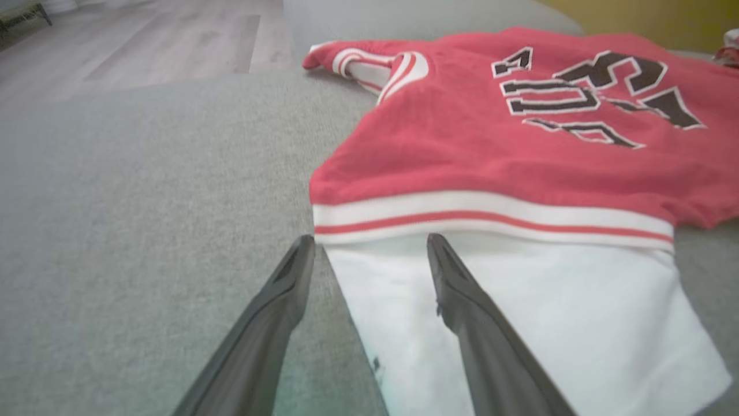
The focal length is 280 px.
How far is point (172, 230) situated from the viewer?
0.134 m

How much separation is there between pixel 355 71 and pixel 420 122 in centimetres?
12.4

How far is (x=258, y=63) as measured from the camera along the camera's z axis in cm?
122.9

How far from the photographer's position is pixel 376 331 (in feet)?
0.332

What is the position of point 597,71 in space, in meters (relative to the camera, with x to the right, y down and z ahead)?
(0.187, -0.123, 0.224)

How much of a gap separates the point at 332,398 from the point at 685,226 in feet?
0.609

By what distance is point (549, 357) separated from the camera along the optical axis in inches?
3.74

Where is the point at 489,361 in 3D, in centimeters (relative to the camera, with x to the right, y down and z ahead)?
(2.7, 3.2, 6.4)

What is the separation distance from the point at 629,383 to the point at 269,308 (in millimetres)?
115

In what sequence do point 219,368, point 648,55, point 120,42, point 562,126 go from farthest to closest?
point 120,42 > point 648,55 > point 562,126 > point 219,368

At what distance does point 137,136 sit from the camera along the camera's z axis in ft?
0.648

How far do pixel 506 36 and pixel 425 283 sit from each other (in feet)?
0.845

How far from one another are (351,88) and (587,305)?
216mm

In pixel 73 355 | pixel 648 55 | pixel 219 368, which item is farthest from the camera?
pixel 648 55

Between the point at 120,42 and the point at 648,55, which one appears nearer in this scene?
the point at 648,55

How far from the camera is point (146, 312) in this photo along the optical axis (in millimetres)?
107

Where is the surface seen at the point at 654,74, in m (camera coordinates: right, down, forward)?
(0.221, -0.114, 0.207)

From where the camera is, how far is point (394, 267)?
0.380ft

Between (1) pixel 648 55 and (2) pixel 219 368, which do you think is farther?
(1) pixel 648 55

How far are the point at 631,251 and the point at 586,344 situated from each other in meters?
0.050

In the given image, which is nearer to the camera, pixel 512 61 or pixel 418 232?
pixel 418 232

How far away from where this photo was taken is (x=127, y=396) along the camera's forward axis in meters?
0.089

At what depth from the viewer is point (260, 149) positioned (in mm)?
177
